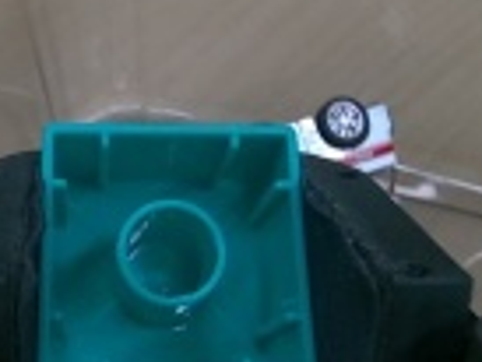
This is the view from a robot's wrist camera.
**Quick one: depth of the surface at (x=100, y=317) (centimetres)?**
9.4 cm

**camera distance: the teal block seen at (x=170, y=258) less than the surface at (x=15, y=314)?**
No

**If you stretched a string from the teal block seen at (x=170, y=258) straight to the small toy wheel seen at (x=343, y=121), how long would it be (centimetres)?**
16.2 cm

**Estimate depth: the small toy wheel seen at (x=343, y=121). Use centimetres.**
25.3 cm

**Range to the surface at (x=385, y=8) (centimetres)?**
24.8 cm

**Next, the distance between the surface at (x=100, y=317) and the surface at (x=423, y=303). Use centimetres.**
3.9 cm

**Depth reading at the surface at (x=423, y=303) (centimetres)?**
7.8 cm

**State how much farther from the camera the surface at (x=19, y=114) is than the surface at (x=142, y=251). Use centimetres.**
13.6 cm

